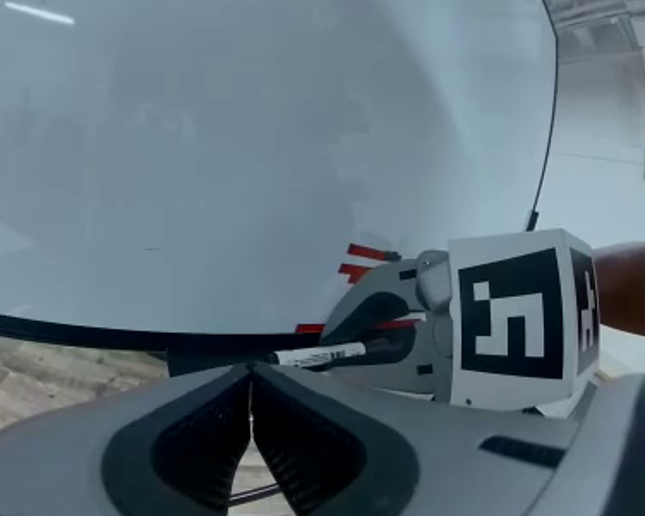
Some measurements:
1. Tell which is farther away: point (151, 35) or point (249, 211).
point (249, 211)
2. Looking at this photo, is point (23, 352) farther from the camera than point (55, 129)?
yes
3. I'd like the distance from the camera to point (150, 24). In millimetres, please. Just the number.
93
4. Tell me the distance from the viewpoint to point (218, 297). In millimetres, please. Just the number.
188
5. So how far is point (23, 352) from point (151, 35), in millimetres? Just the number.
1355
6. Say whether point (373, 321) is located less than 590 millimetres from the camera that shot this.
yes
